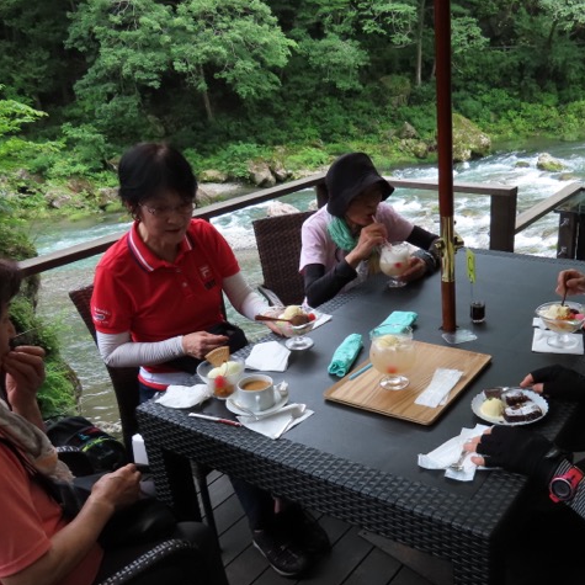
How far does the camera sit from the wooden serving tray? -> 1.52 meters
real length of the wooden serving tray? -> 0.36 meters
